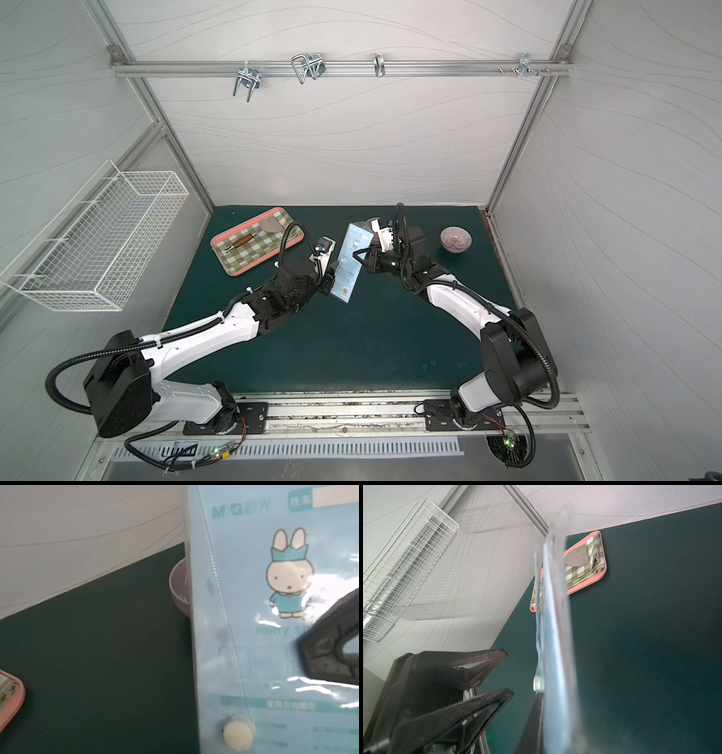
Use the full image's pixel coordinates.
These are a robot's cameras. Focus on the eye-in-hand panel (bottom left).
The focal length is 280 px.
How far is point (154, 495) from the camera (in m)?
0.495
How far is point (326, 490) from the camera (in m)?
0.108
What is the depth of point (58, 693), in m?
0.372
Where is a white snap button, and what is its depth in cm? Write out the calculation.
Pixel: (238, 733)
Edges: (224, 724), (253, 742)
Size in the image = √((253 - 224)² + (742 - 724)²) = 34 px
True size ≈ 1.4 cm
Depth = focal length · true size / size in the image = 280 · 1.4 / 34 = 11.5 cm
